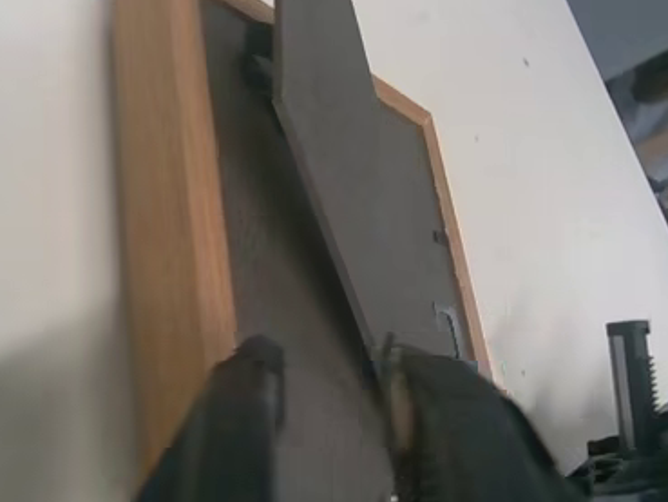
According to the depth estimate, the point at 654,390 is 0.259 metres from the camera.
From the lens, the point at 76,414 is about 0.128 metres away.
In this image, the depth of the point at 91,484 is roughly 0.125 metres.
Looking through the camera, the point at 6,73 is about 0.144 metres away.
